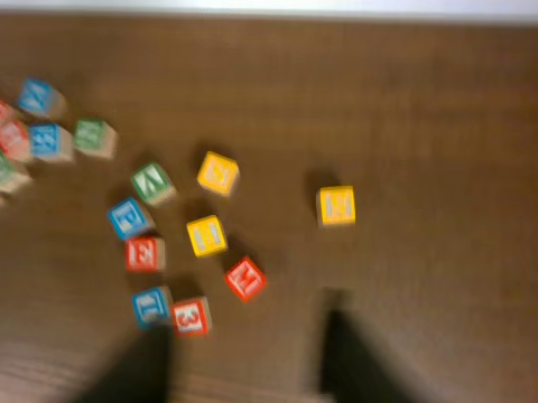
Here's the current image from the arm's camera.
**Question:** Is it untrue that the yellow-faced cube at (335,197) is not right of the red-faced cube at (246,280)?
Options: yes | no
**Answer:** yes

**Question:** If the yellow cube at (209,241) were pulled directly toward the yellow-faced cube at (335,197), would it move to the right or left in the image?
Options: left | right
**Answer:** right

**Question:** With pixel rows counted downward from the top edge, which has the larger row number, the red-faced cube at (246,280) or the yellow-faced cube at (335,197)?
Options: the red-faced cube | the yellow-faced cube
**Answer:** the red-faced cube

